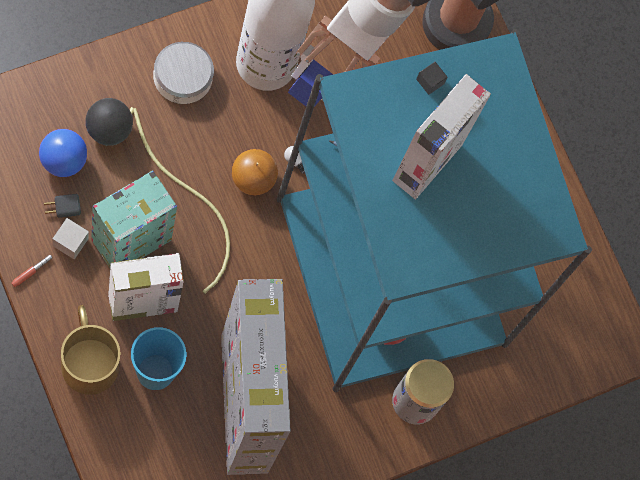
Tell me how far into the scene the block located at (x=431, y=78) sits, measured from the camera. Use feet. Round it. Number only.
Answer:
8
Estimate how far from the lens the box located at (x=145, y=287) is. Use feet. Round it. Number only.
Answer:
9
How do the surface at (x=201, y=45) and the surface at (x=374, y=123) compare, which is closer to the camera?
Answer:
surface at (x=374, y=123)
